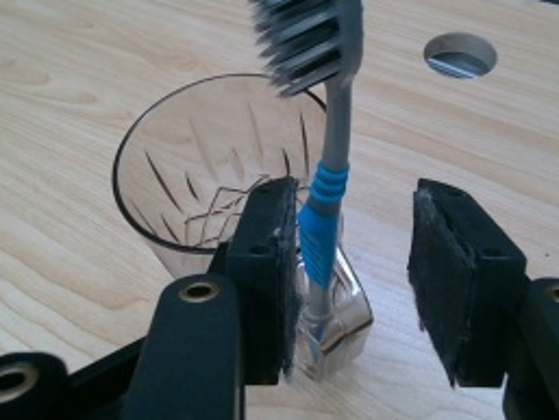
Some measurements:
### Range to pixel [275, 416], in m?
Approximately 0.206 m.

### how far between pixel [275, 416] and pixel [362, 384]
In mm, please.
Roughly 40 mm.

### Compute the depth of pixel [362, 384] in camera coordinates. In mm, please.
Roughly 208 mm.

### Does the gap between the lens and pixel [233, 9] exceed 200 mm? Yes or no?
yes

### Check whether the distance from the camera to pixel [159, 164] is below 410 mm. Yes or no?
yes

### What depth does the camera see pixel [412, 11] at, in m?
The depth is 0.351 m.

